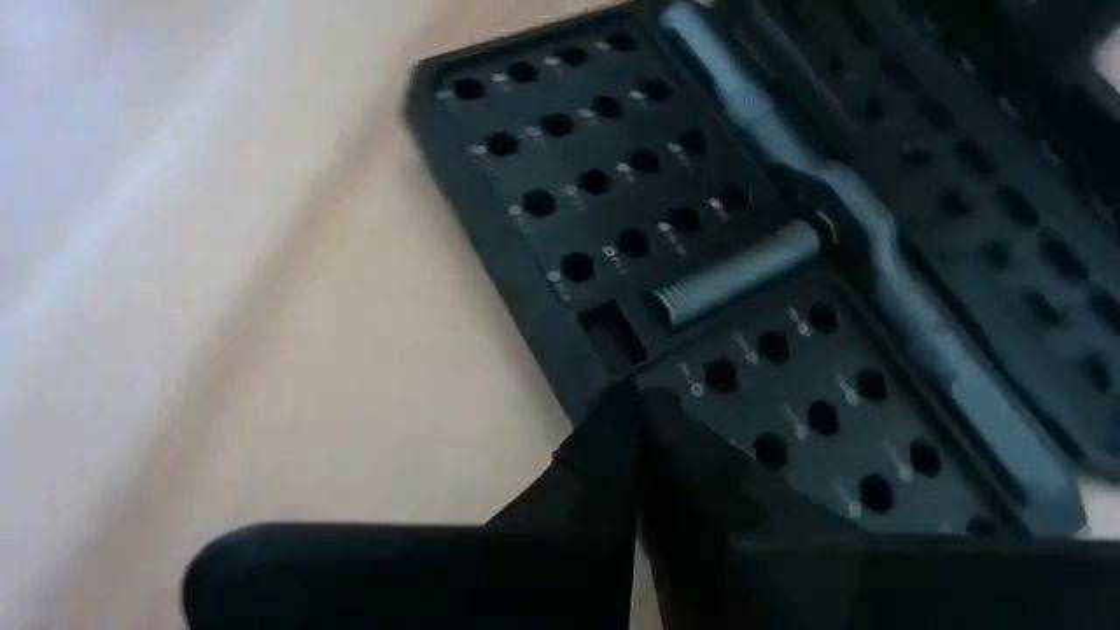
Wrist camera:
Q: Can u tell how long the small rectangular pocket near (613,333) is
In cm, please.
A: 1.5 cm
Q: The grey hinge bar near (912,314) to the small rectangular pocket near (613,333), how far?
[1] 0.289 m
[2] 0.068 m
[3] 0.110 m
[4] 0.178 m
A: 2
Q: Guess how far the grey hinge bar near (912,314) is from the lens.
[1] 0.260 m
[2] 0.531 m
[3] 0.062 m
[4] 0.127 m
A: 4
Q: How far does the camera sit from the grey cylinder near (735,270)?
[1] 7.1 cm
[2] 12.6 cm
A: 2
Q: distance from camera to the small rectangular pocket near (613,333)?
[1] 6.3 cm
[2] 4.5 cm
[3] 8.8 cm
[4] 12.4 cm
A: 4
